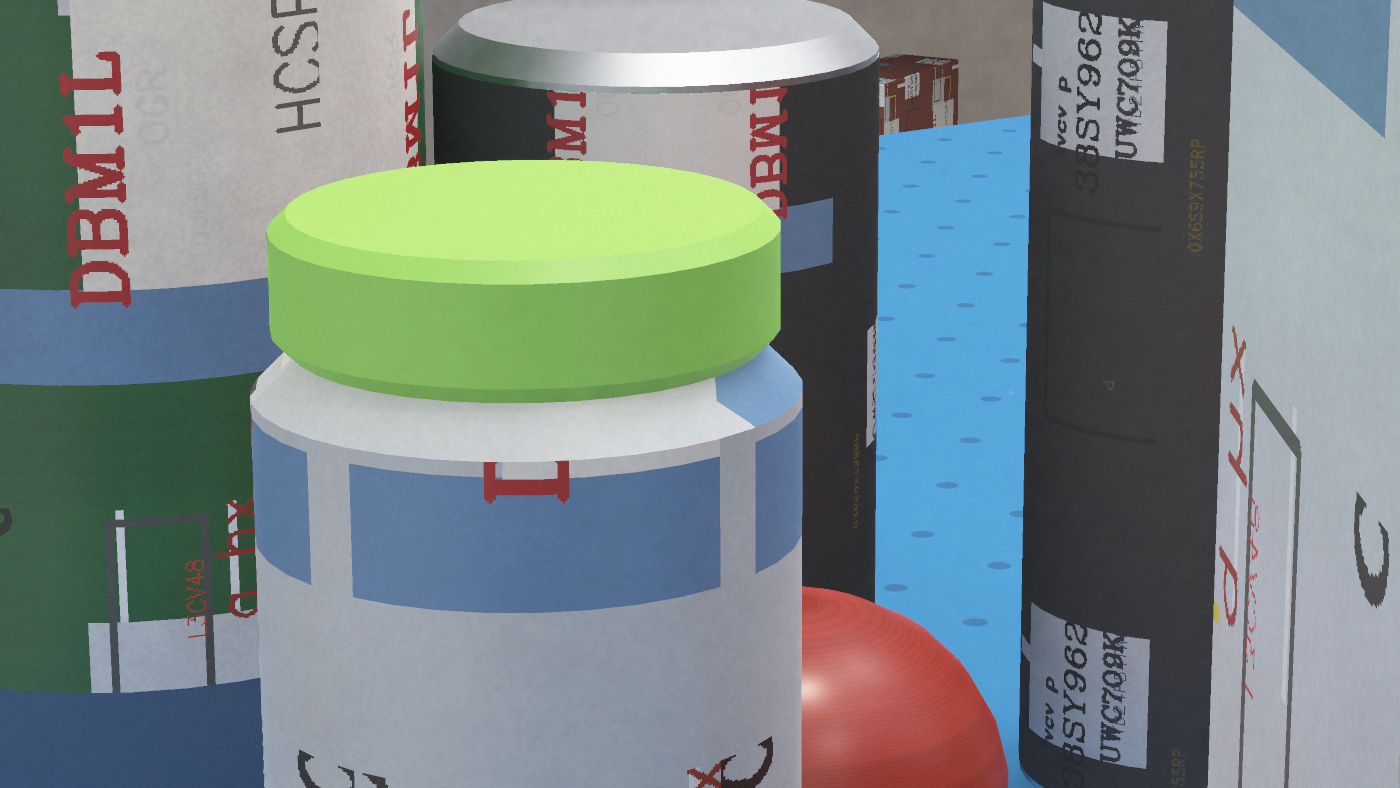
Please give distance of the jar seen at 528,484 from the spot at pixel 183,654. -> 14.3 cm
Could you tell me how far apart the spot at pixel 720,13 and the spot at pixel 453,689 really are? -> 19.2 cm
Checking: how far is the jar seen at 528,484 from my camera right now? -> 38.0 cm
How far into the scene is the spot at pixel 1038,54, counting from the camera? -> 54.8 cm
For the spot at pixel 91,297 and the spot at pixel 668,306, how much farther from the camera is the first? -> 11.3 cm
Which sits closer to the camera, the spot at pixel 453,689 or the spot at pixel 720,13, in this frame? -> The spot at pixel 453,689
